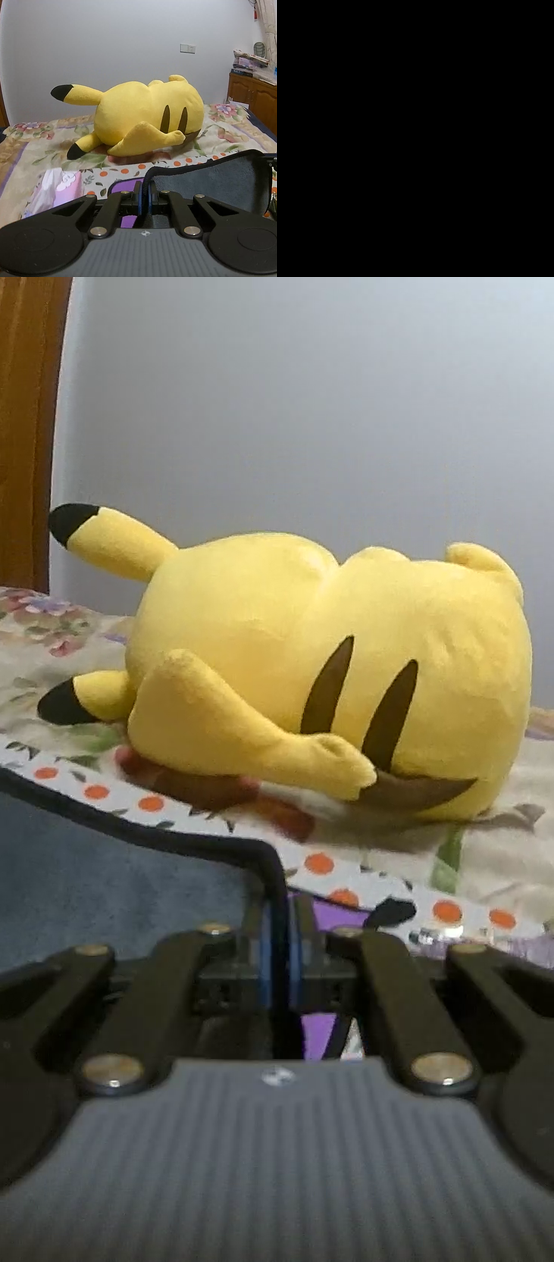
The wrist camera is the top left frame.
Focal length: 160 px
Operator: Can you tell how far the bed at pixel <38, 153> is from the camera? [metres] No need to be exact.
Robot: 0.50
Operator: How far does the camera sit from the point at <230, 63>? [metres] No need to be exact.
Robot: 1.47
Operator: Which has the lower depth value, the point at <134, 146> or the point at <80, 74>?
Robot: point at <134, 146>
